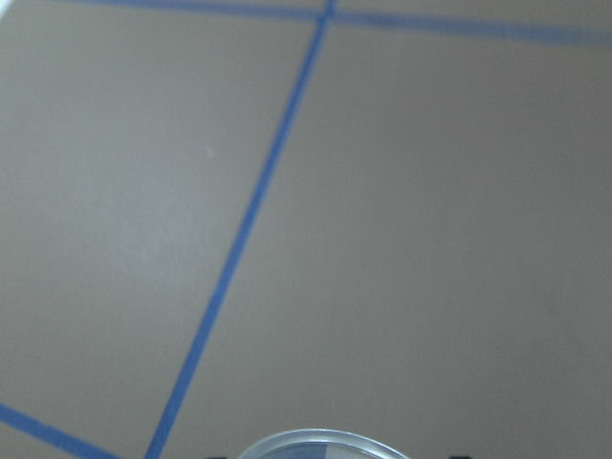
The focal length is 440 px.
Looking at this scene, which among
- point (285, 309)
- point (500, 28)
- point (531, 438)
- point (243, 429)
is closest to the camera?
point (531, 438)

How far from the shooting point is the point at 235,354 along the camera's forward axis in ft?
0.983

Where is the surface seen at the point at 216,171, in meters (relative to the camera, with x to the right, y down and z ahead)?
(-0.073, -0.049, 0.364)

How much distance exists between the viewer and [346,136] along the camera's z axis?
35.3cm

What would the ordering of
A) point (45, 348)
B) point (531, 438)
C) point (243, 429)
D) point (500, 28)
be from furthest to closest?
point (500, 28) > point (45, 348) > point (243, 429) > point (531, 438)

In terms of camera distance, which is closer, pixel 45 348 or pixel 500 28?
pixel 45 348

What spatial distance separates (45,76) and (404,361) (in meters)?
0.441

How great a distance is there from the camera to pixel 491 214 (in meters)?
0.305

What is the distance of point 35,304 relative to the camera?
34.5cm

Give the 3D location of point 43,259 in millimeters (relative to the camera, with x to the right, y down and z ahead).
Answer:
(-214, 23, 361)

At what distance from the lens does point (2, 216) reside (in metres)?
0.388

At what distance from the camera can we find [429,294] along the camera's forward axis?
29.1 centimetres

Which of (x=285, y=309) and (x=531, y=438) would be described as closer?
(x=531, y=438)

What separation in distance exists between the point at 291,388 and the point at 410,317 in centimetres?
8.9

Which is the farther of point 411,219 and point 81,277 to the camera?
point 81,277

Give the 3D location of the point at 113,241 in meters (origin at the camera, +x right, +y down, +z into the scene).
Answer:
(-0.154, 0.008, 0.355)

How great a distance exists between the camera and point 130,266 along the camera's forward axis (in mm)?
343

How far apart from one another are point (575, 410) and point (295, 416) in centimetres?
16.2

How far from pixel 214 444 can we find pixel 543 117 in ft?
1.057

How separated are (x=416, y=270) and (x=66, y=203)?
296 mm

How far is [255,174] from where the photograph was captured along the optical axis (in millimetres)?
355

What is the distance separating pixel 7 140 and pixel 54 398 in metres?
0.260

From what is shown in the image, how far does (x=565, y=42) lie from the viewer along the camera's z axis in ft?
1.141
